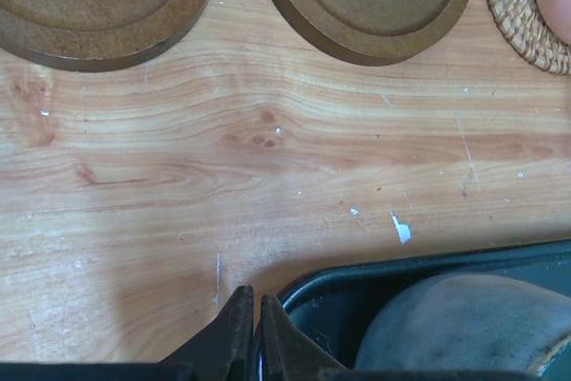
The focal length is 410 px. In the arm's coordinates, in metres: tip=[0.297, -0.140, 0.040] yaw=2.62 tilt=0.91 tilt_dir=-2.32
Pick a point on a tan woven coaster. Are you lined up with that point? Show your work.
Tan woven coaster: pixel (519, 21)
Going straight down, the gripper lands at: (236, 292)
Offset right in the image: about 0.143 m
Offset up in the image: about 0.139 m
Image right, in the arm's axes = (cos(yaw), sin(yaw)) = (cos(2.62), sin(2.62)) = (-0.867, 0.498)
Image up, in the arm's axes = (-sin(yaw), cos(yaw)) = (-0.498, -0.867)
Move = offset right * image right + offset up * image up = 0.143 * (-0.867, 0.498) + 0.139 * (-0.498, -0.867) = (-0.193, -0.049) m
Target = tip + move = (0.297, -0.140) + (-0.193, -0.049) = (0.104, -0.189) m
Distance to move = sqrt((-0.193)^2 + (-0.049)^2) = 0.199 m
Lined up (within 0.02 m)? 0.199 >= 0.02, so no
